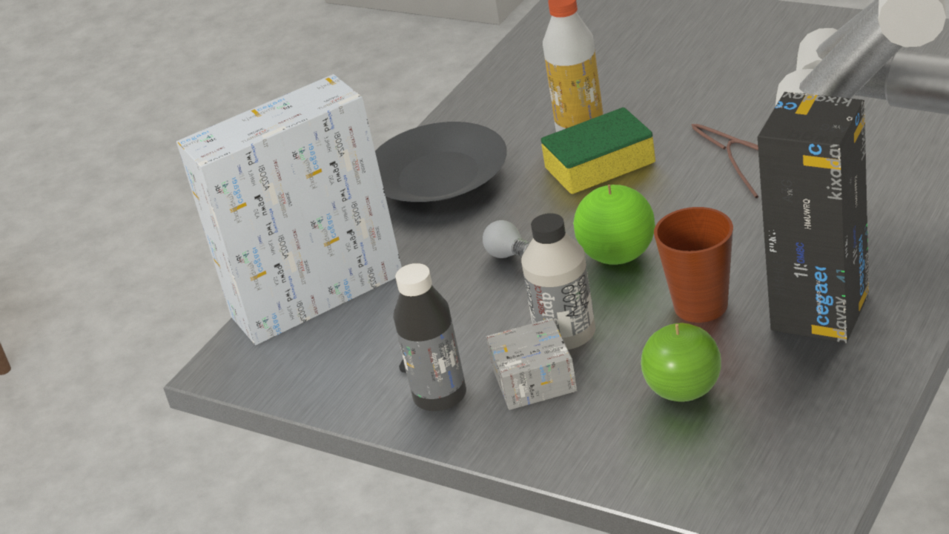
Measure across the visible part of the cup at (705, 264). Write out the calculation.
Physical size ≈ 6.2 cm
Edges: (662, 264), (730, 264)
Size in the image = 730 − 662 = 68 px
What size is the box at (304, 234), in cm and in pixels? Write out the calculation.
Physical size ≈ 22.0 cm
Edges: (264, 103), (328, 309)
Size in the image = √((328 − 264)² + (309 − 103)²) = 216 px
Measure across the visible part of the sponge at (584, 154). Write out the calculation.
Physical size ≈ 11.7 cm
Edges: (547, 169), (650, 130)
Size in the image = √((650 − 547)² + (169 − 130)²) = 110 px
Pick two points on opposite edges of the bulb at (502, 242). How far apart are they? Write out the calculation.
Physical size ≈ 3.6 cm
Edges: (491, 254), (517, 228)
Size in the image = √((517 − 491)² + (254 − 228)²) = 37 px
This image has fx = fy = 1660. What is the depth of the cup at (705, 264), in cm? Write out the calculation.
Depth = focal length × physical size ÷ size in the image = 1660 × 6.2 ÷ 68 = 151.4 cm
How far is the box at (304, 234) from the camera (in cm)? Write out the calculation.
Depth = focal length × physical size ÷ size in the image = 1660 × 22.0 ÷ 216 = 169.1 cm
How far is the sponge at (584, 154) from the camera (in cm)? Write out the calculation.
Depth = focal length × physical size ÷ size in the image = 1660 × 11.7 ÷ 110 = 176.6 cm
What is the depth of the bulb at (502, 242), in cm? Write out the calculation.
Depth = focal length × physical size ÷ size in the image = 1660 × 3.6 ÷ 37 = 161.5 cm
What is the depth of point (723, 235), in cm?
153.8
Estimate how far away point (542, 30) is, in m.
2.056
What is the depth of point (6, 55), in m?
4.229
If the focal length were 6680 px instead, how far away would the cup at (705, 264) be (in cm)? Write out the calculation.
Depth = focal length × physical size ÷ size in the image = 6680 × 6.2 ÷ 68 = 609.1 cm
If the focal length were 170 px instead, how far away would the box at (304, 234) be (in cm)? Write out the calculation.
Depth = focal length × physical size ÷ size in the image = 170 × 22.0 ÷ 216 = 17.3 cm
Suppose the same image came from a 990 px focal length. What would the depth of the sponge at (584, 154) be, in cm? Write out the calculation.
Depth = focal length × physical size ÷ size in the image = 990 × 11.7 ÷ 110 = 105.3 cm
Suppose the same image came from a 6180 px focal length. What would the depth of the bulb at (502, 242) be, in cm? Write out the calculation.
Depth = focal length × physical size ÷ size in the image = 6180 × 3.6 ÷ 37 = 601.3 cm
